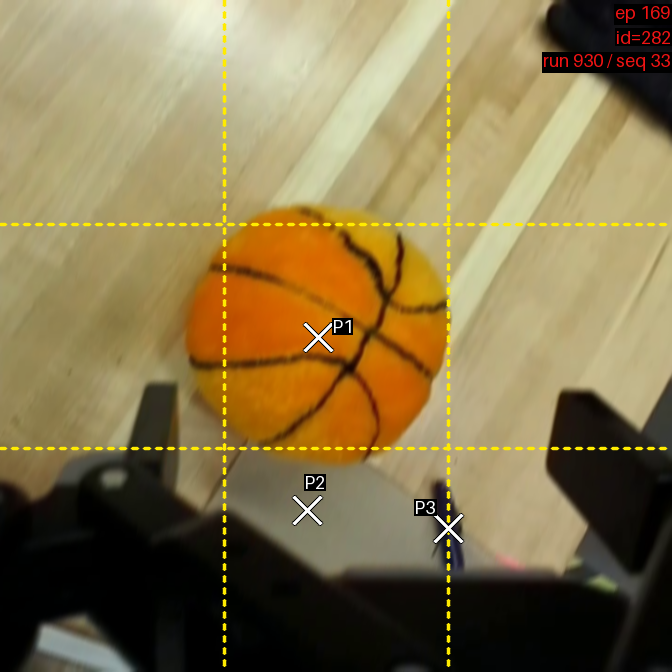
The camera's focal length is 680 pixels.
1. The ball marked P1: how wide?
Around 13.0 centimeters across.
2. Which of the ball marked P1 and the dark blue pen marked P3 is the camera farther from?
That's the dark blue pen.
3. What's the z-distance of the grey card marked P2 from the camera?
42.1 centimeters.
